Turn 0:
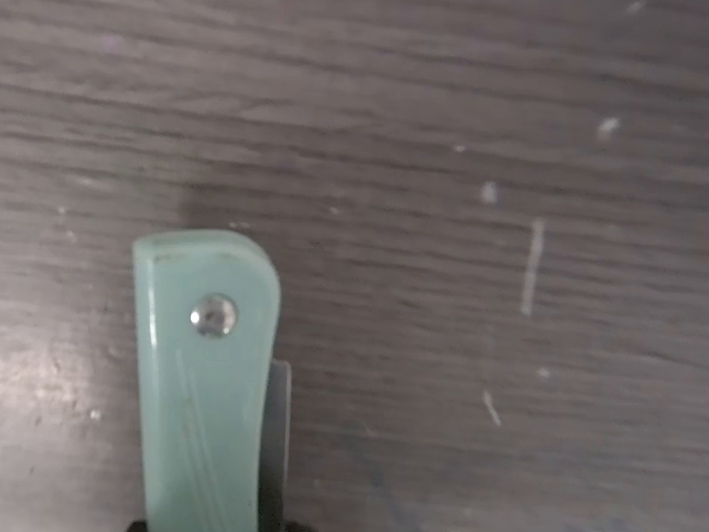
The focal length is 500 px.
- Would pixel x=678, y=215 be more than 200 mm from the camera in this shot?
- no
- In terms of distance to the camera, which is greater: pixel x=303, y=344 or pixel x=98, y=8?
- pixel x=303, y=344
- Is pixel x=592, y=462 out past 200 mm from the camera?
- no
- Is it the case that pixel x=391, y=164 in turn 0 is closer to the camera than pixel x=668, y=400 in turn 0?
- yes
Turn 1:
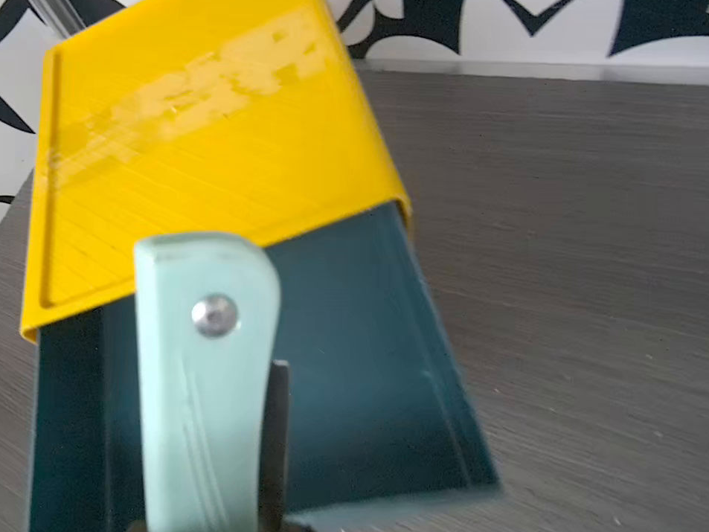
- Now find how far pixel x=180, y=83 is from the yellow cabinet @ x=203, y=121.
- 35 mm
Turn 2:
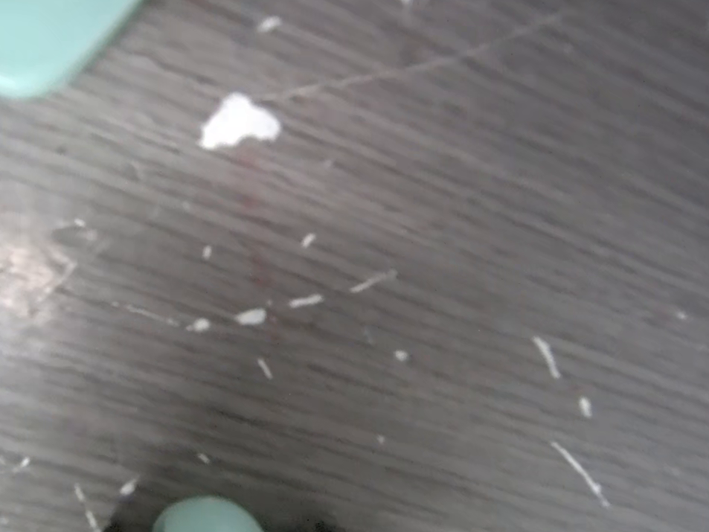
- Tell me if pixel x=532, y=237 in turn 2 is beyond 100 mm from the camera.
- no
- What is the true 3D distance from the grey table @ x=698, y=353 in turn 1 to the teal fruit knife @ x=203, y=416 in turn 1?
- 393 mm
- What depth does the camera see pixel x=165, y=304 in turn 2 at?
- 73 mm
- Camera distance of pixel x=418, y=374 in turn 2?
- 90 mm
